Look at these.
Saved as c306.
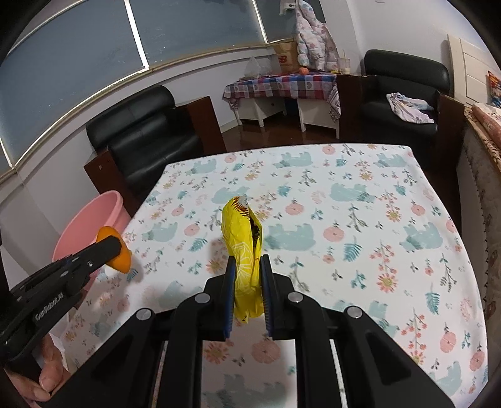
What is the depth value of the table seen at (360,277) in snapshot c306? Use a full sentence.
From where the picture was taken, the table seen at (360,277) in snapshot c306 is about 15.1 centimeters away.
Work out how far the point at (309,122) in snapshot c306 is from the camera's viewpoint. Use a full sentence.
The distance from the camera to the point at (309,122) in snapshot c306 is 149.1 centimeters.
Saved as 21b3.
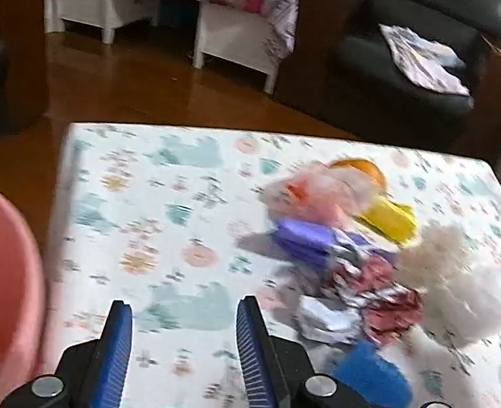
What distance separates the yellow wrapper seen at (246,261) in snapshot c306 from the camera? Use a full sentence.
The yellow wrapper seen at (246,261) in snapshot c306 is at a depth of 11.2 centimeters.
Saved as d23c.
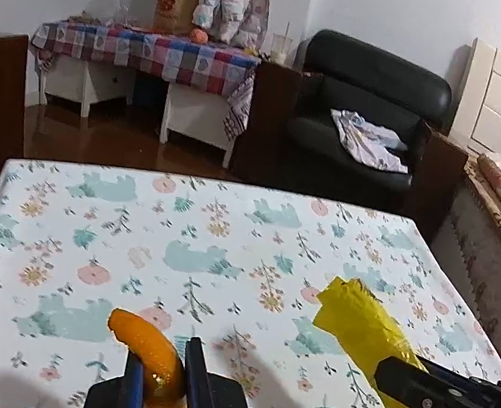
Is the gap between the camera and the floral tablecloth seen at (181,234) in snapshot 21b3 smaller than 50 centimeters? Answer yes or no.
yes
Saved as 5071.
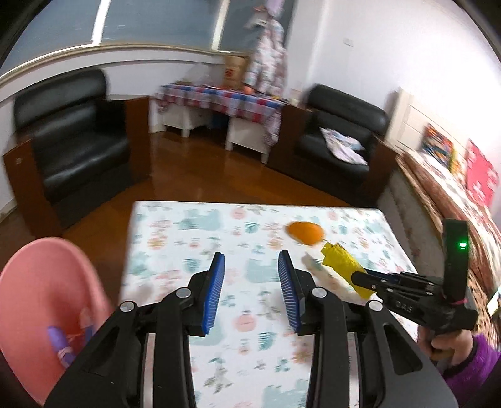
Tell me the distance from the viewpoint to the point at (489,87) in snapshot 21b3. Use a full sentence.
Measured from the camera, the point at (489,87) in snapshot 21b3 is 117.9 centimeters away.
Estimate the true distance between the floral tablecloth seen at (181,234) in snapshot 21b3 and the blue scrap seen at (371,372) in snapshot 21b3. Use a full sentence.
The blue scrap seen at (371,372) in snapshot 21b3 lies at a distance from the floral tablecloth seen at (181,234) in snapshot 21b3 of about 16.6 centimeters.
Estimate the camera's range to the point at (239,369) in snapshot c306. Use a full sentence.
As far as I can tell, the point at (239,369) in snapshot c306 is 11.7 centimeters from the camera.
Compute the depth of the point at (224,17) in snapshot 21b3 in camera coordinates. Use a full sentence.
The distance from the camera to the point at (224,17) in snapshot 21b3 is 155.2 centimeters.
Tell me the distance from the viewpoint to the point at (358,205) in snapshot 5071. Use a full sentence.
Looking through the camera, the point at (358,205) in snapshot 5071 is about 129.5 centimeters away.
